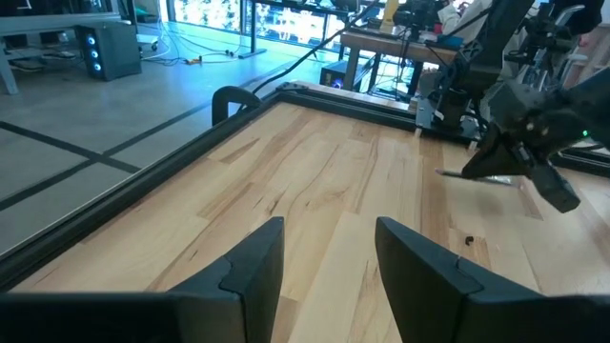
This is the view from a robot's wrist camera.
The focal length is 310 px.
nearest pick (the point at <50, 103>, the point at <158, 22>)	The point at <50, 103>.
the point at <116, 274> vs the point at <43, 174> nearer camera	The point at <116, 274>.
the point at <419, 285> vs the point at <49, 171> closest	The point at <419, 285>.
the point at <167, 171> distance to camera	0.4 meters.
